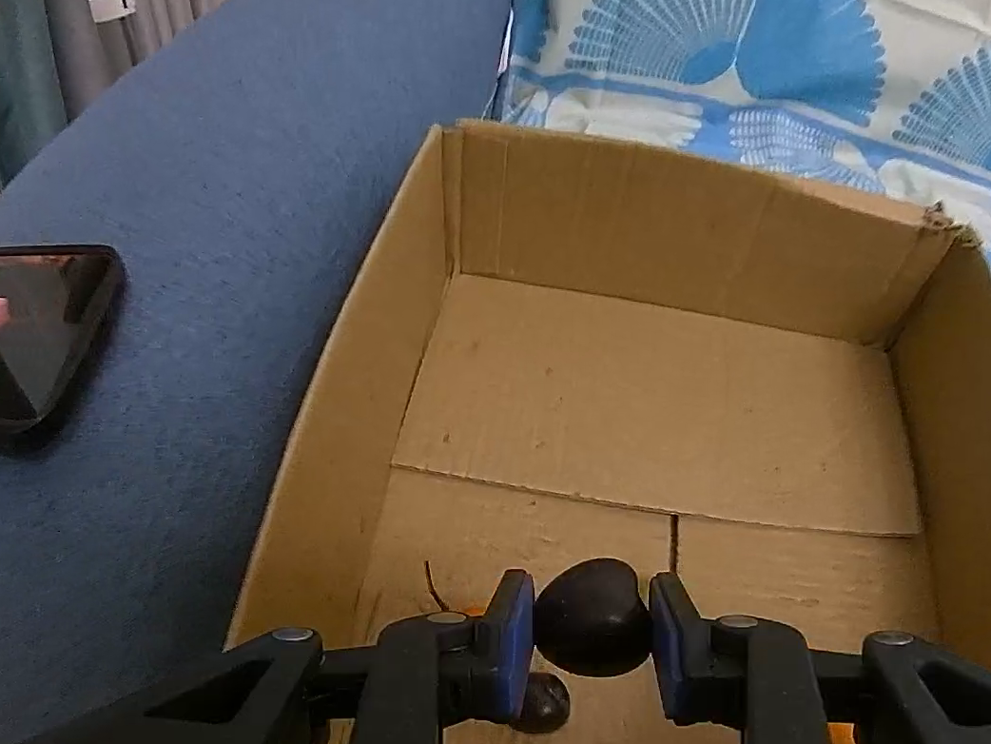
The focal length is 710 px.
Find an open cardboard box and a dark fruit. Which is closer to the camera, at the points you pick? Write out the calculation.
Open cardboard box: at (977, 388), depth ~ 30.5 cm
Dark fruit: at (592, 627), depth ~ 14.0 cm
Comparison: 14.0 < 30.5
Answer: dark fruit
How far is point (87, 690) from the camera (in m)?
0.154
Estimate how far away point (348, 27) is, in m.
0.340
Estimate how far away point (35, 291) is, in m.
0.174
